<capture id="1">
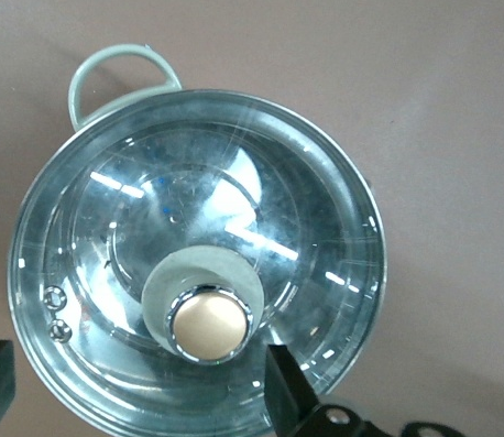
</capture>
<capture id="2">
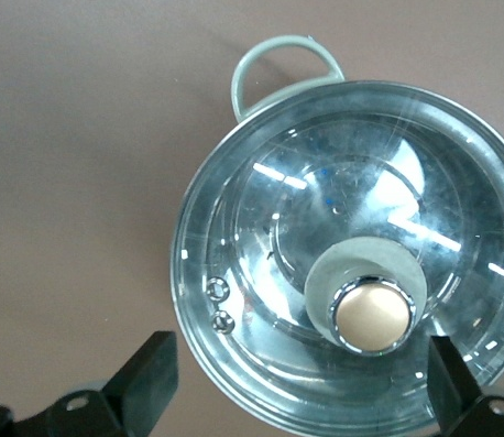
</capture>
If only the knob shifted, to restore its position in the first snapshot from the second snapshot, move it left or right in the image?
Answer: left
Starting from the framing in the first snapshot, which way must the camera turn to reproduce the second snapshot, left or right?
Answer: left
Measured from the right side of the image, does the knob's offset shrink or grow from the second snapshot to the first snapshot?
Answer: grow
